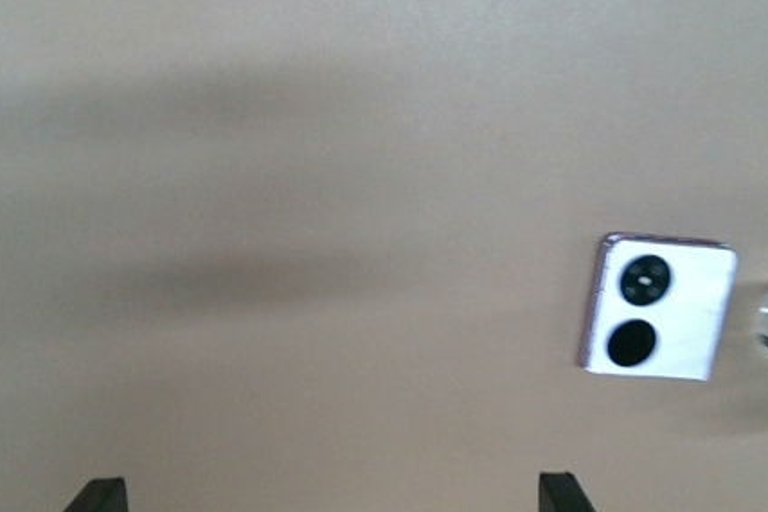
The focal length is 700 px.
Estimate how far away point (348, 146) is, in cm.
38.5
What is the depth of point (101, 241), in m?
0.398
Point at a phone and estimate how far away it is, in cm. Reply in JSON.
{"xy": [659, 309], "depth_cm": 40.5}
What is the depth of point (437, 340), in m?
0.420
